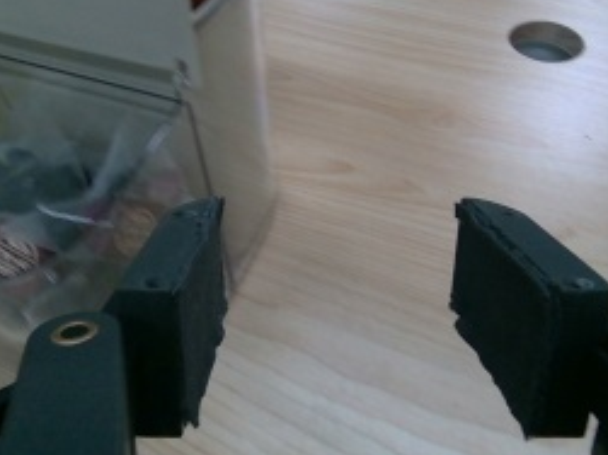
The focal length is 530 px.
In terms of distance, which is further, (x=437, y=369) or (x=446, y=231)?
(x=446, y=231)

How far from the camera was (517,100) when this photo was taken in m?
0.32

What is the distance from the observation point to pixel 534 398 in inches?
3.02

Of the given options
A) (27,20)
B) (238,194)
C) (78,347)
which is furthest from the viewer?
(238,194)

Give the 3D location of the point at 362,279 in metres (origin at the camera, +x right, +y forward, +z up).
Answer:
(0.028, 0.254, -0.025)

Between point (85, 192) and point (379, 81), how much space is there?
0.23 metres

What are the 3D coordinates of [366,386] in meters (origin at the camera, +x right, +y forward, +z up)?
(0.026, 0.223, -0.066)

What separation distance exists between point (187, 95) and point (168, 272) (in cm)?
9.3

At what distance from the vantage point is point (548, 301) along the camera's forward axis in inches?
2.84

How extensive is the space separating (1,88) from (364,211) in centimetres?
17.4

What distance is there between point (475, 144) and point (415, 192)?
0.174 feet

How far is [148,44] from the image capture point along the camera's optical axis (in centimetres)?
14.9

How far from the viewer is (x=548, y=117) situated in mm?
313

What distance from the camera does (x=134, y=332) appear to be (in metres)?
0.07

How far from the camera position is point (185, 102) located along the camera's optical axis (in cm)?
15.5

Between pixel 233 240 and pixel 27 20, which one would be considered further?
pixel 233 240

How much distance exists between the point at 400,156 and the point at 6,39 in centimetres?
20.3

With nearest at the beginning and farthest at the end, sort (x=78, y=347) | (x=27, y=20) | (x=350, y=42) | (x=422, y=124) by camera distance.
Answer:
(x=78, y=347) → (x=27, y=20) → (x=422, y=124) → (x=350, y=42)

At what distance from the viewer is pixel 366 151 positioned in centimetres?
30.4

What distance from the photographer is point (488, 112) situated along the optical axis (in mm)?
319

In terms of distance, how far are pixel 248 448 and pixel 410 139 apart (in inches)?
7.48

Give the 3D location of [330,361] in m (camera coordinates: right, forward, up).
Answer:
(0.011, 0.231, -0.058)

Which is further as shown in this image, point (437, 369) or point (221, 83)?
point (437, 369)
